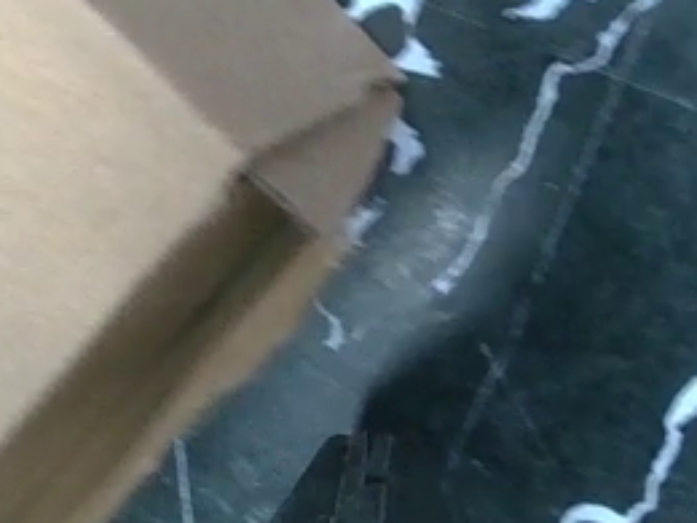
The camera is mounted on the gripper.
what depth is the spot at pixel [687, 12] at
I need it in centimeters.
Approximately 12.9 cm.
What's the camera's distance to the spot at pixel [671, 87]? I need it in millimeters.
The camera is 132 mm from the spot at pixel [671, 87].
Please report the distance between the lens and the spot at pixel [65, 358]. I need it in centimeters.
The depth is 10.4 cm.
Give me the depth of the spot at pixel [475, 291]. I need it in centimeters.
Roughly 14.5 cm.
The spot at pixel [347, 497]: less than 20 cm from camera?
Yes.
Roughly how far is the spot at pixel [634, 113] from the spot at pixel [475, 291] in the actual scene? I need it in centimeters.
Roughly 2.9 cm in a straight line.
